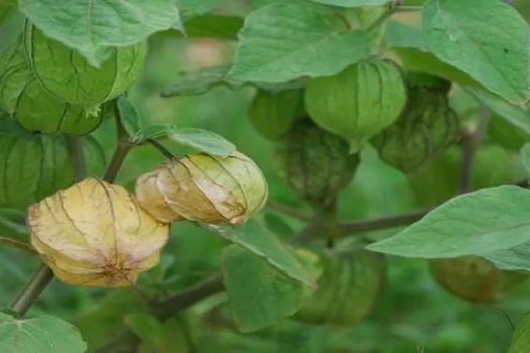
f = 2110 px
Query: For a two-finger grasp, how wide is the ripe yellow husk near (96, 234)?
Result: About 38 millimetres.
Query: Can you estimate how far the unripe green fruit near (80, 72) is from the green leaf near (219, 79)?
Result: About 111 millimetres.
Query: Tell me the distance from the viewpoint to the shaded leaf near (295, 44).
Result: About 639 millimetres.
Query: Teleop here, how wide is the brown stem near (32, 289) so I can set the jaws?
Result: About 5 millimetres.
